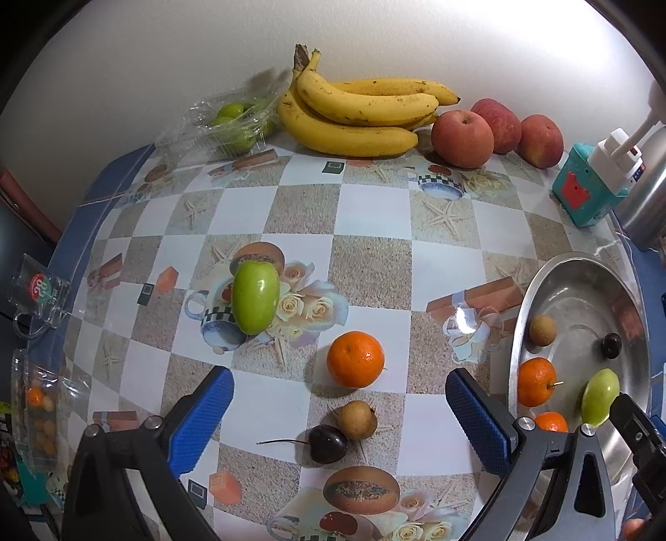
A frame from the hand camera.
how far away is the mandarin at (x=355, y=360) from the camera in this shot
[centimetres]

14.8 centimetres.

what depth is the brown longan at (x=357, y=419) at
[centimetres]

14.0 centimetres.

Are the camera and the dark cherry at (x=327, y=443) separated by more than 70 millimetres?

Yes.

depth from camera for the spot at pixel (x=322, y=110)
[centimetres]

22.7 centimetres.

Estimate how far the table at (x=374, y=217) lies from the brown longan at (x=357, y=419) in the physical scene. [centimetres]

16.6 centimetres.

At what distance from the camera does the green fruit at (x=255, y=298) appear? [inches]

6.7 inches.

